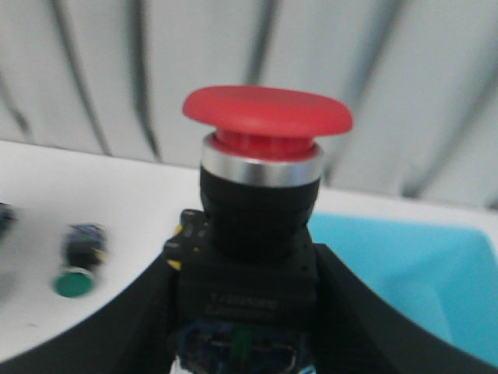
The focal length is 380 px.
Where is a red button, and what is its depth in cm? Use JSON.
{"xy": [265, 122], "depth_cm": 8.0}
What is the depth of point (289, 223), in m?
0.09
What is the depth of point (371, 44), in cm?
38.8
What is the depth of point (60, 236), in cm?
45.9
